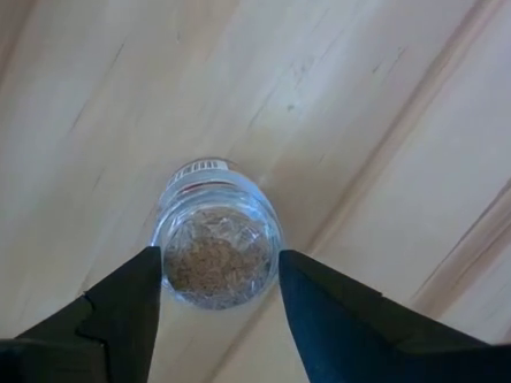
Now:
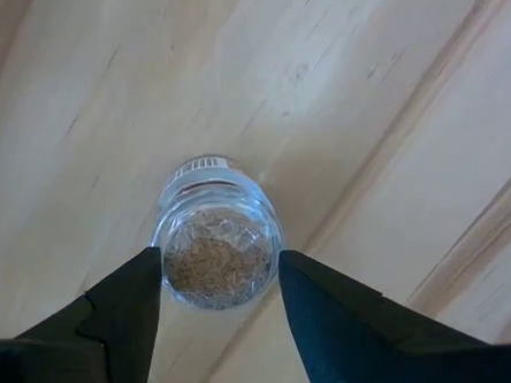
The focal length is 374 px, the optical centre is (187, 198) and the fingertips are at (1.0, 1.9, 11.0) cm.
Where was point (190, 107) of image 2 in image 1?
[193, 102]
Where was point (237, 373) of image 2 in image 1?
[243, 370]
